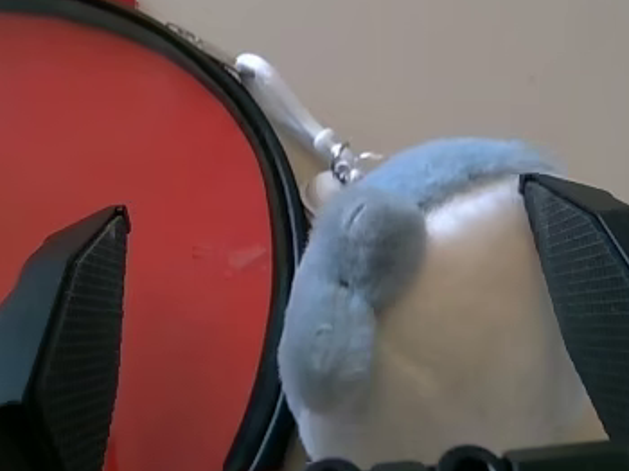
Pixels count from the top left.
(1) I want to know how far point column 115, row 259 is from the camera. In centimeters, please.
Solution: approx. 11.9 cm
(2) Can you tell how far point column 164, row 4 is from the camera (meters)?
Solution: approx. 0.246 m
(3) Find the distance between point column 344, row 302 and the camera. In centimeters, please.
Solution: approx. 12.7 cm
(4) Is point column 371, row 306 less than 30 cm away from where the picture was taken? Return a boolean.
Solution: true
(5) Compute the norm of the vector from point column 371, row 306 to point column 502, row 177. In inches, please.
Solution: approx. 1.5 in
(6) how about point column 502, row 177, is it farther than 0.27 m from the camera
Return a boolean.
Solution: false
